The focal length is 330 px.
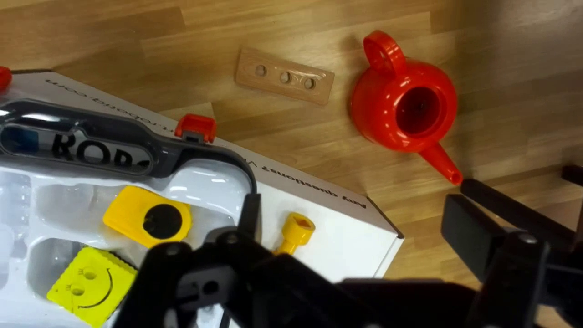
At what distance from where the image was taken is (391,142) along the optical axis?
372mm

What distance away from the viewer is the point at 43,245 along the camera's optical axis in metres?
0.274

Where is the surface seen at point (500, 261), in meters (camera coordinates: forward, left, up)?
(0.096, -0.060, -0.027)

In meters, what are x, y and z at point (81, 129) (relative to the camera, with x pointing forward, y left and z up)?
(0.248, 0.155, 0.027)

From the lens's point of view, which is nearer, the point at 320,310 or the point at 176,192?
the point at 320,310

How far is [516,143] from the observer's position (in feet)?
1.559

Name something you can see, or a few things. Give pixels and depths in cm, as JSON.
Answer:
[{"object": "red teapot", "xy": [382, 110], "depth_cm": 35.8}, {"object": "white Robotiq box", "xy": [329, 241], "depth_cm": 35.7}]

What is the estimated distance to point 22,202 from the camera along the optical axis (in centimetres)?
25.6

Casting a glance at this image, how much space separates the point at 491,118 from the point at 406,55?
0.155m

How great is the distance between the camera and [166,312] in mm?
83

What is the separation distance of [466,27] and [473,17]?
0.014 metres

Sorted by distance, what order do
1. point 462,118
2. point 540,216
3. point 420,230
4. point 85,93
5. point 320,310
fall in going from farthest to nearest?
point 420,230 > point 462,118 > point 540,216 > point 85,93 > point 320,310

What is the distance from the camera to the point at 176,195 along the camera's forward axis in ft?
0.866

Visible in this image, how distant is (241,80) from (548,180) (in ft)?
1.559

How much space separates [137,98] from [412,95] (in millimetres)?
314

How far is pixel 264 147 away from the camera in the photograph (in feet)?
1.405

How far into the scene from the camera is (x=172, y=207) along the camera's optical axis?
0.280 m

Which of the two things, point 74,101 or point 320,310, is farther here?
point 74,101
